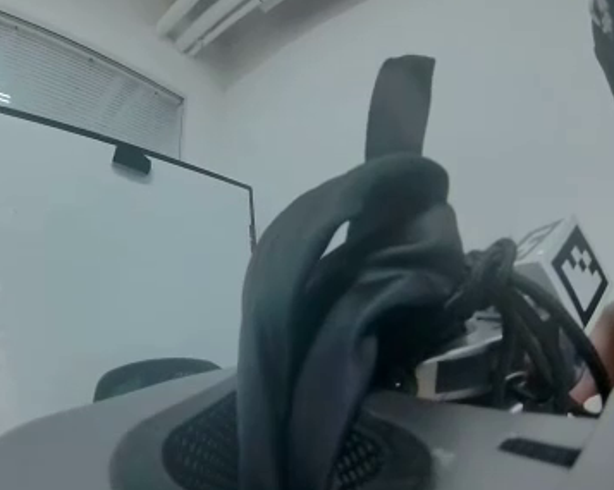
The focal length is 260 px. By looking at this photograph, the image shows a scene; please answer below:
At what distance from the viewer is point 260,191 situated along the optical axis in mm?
1296

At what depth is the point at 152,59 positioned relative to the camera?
1078 millimetres

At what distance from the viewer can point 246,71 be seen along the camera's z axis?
1.47 metres

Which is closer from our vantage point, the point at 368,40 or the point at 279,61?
the point at 368,40

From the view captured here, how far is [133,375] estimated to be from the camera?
17.84 inches

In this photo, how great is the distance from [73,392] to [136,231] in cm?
45.9

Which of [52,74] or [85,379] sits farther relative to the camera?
[52,74]

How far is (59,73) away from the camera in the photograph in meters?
0.67

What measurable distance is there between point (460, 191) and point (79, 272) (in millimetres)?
1217

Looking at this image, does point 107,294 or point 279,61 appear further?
point 279,61

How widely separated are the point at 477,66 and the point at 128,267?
148.5cm

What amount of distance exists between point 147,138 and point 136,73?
370 millimetres

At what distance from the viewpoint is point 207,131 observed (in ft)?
4.51

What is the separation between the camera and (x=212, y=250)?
33.66 inches

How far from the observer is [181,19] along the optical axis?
118.5cm

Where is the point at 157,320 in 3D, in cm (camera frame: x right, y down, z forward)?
(-41.7, 22.0, 64.3)

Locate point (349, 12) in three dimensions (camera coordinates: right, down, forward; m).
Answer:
(0.290, -1.301, 1.179)
